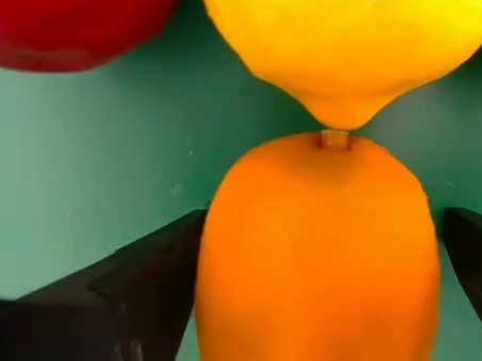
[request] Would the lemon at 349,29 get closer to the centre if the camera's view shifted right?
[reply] yes
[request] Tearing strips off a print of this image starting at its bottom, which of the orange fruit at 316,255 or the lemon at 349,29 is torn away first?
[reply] the orange fruit
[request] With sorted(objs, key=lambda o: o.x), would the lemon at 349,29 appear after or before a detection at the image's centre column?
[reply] after
